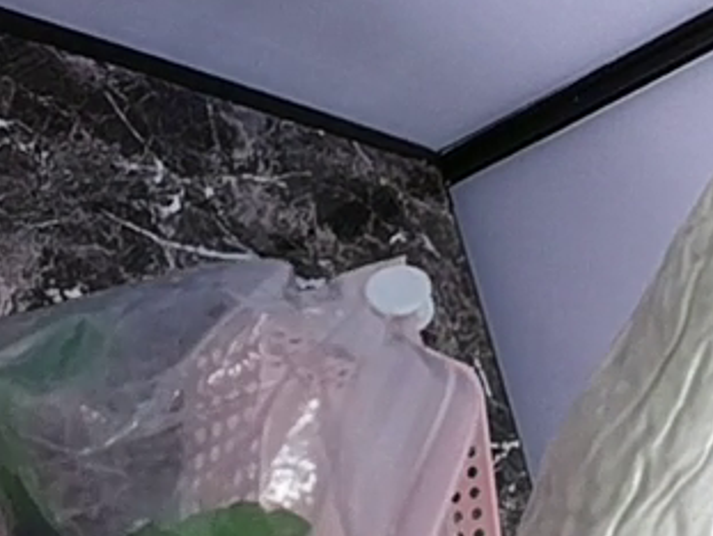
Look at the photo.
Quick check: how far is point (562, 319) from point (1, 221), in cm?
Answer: 57.3 cm
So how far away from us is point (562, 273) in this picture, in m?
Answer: 0.803 m
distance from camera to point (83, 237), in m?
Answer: 0.441 m
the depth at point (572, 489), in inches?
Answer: 5.0 in
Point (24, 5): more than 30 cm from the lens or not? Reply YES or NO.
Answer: YES
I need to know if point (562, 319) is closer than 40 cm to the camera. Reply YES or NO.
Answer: NO
